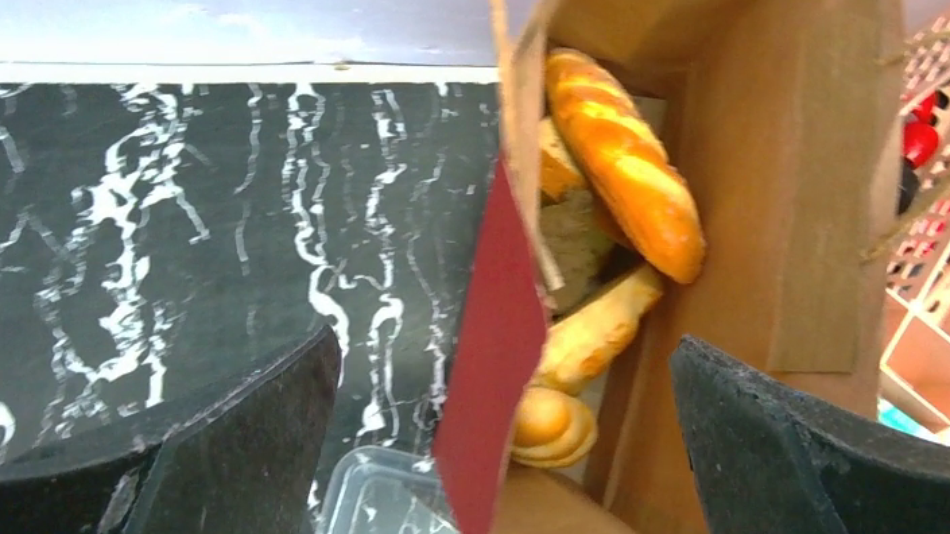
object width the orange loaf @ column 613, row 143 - 4.8 centimeters
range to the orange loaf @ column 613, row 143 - 34.3 centimeters
